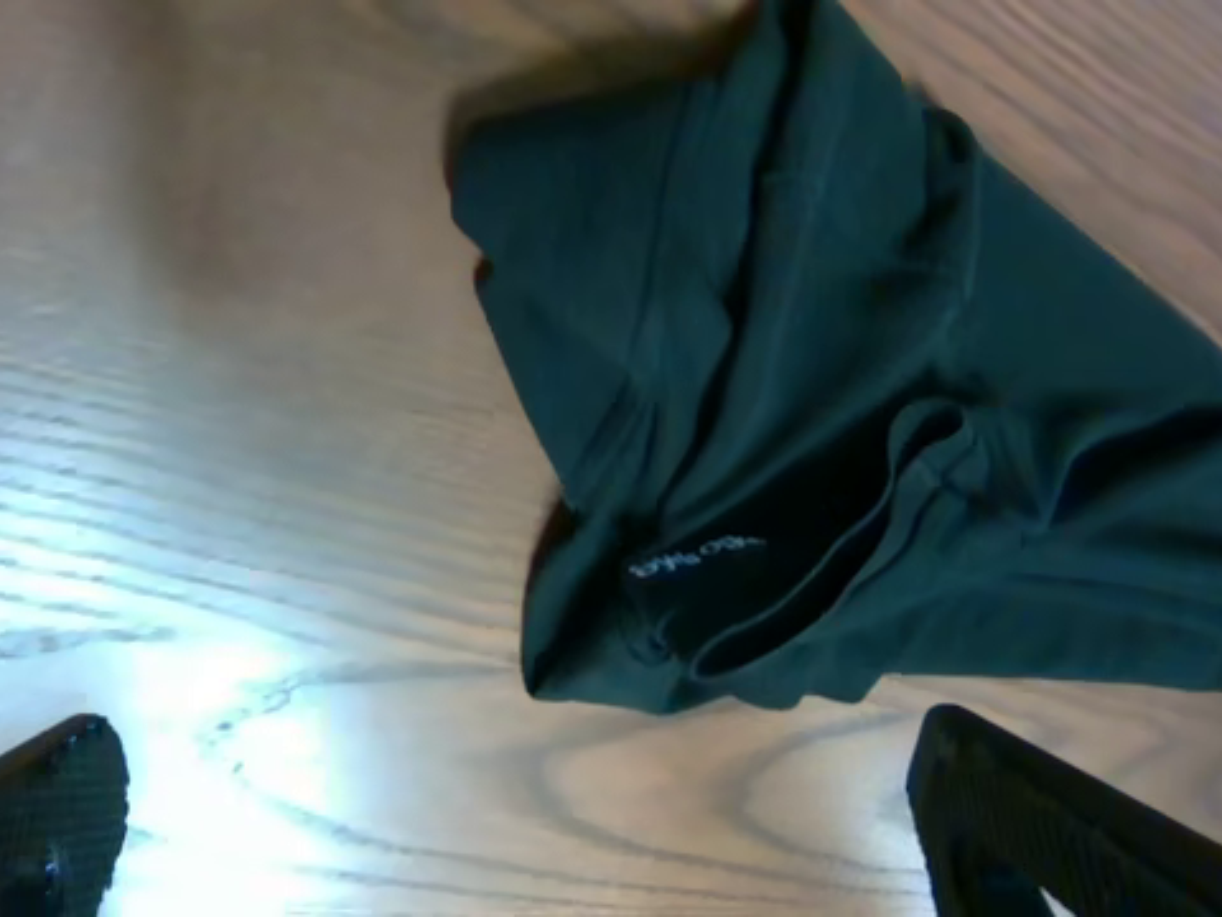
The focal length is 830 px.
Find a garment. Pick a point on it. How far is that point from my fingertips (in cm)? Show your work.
Where the fingertips would meet: at (492, 752), depth ≈ 9.5 cm
Garment: at (874, 406), depth ≈ 30.2 cm
Ahead = object depth - fingertip depth = 30.2 - 9.5 = 20.7 cm
Right of the fingertips ≈ 13.8 cm
Down from the fingertips ≈ -5.3 cm
Distance = √(ahead² + right² + down²) = √(20.7² + 13.8² + (-5.3)²) = 25.4 cm
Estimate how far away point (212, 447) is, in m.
0.236
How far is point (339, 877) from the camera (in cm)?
28.5
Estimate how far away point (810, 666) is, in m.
0.326
